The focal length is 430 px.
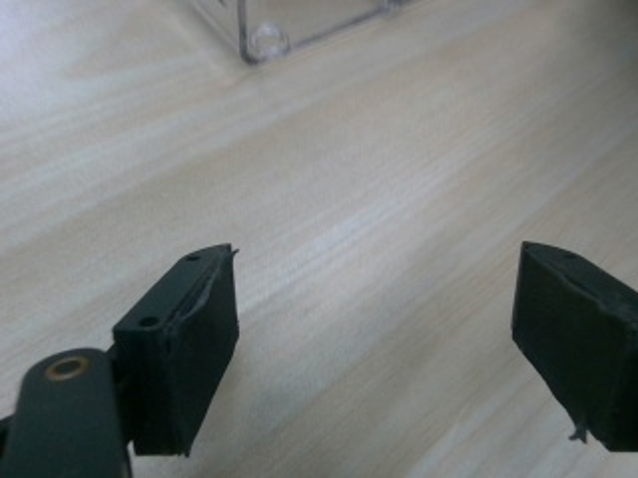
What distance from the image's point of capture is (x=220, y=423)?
0.112 m

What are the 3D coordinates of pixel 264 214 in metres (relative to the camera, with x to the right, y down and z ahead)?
(-0.018, -0.008, 0.142)

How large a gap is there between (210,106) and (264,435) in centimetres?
11.3

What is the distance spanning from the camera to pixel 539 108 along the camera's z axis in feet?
0.603

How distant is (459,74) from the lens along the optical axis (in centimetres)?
18.7

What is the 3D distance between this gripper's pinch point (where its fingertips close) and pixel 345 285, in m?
0.024

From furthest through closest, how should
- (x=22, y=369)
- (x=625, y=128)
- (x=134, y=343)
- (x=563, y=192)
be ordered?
(x=625, y=128) > (x=563, y=192) > (x=22, y=369) > (x=134, y=343)

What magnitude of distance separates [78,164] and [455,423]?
0.139 m

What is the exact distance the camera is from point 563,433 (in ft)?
0.397

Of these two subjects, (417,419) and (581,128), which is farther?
(581,128)

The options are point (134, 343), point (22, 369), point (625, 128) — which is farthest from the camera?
point (625, 128)

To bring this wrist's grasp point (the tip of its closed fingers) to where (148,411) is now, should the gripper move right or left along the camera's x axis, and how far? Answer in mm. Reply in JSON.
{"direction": "left", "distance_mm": 42}

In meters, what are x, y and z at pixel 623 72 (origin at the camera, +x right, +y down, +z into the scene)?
(0.151, -0.083, 0.205)

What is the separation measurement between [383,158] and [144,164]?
3.25 inches

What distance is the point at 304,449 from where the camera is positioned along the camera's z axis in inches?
4.40

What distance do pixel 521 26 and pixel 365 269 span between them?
16.2cm

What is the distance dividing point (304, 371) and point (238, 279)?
33mm

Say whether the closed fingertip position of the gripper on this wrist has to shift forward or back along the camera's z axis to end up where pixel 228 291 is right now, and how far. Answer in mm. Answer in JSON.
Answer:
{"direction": "back", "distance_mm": 20}

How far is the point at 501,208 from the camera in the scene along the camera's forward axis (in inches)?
6.13

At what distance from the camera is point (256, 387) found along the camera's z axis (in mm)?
117

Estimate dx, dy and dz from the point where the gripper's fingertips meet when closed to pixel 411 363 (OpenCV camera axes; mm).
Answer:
(11, 29, 13)

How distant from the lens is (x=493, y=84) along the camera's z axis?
7.36 inches

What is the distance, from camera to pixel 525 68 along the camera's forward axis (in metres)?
0.195

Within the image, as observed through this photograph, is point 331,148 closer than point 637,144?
Yes

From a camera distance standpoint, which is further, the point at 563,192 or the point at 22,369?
the point at 563,192

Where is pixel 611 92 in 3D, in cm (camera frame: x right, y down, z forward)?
(13.8, -7.0, 19.6)

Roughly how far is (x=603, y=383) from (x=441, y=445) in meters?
0.060
